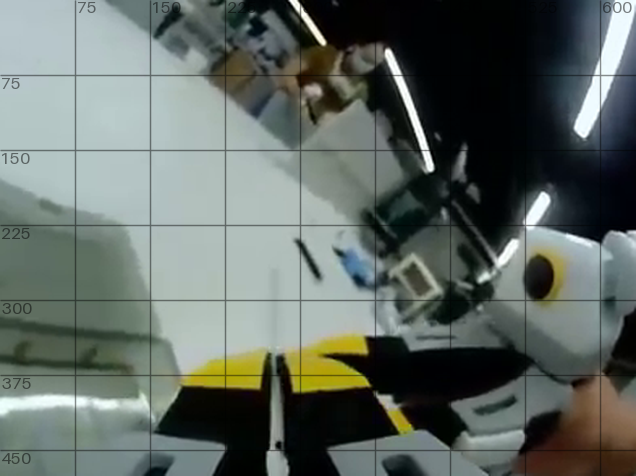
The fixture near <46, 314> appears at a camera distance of 17 cm.
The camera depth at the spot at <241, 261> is 52 cm.
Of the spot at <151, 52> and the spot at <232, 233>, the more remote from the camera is the spot at <151, 52>.
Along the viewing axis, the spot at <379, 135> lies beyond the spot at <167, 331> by 106 cm.
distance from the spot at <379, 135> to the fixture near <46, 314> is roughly 135 cm
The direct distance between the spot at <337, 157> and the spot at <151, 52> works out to 78 cm.
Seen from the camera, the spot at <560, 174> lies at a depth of 319 cm.
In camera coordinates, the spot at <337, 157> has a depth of 131 cm.
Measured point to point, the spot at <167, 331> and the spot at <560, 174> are 421 cm apart.
